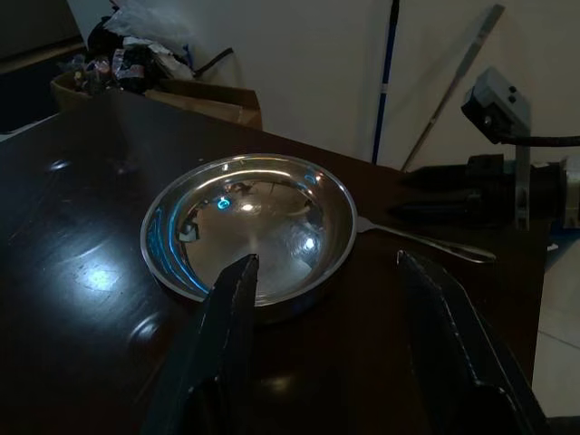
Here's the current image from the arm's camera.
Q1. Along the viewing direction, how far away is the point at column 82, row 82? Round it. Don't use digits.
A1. fifty-two inches

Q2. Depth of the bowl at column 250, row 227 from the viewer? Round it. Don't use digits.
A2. thirteen inches

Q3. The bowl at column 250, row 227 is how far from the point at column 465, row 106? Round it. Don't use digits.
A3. eight inches

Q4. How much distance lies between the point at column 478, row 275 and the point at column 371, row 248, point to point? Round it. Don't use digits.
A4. four inches

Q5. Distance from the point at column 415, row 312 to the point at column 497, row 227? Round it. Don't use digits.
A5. twelve inches

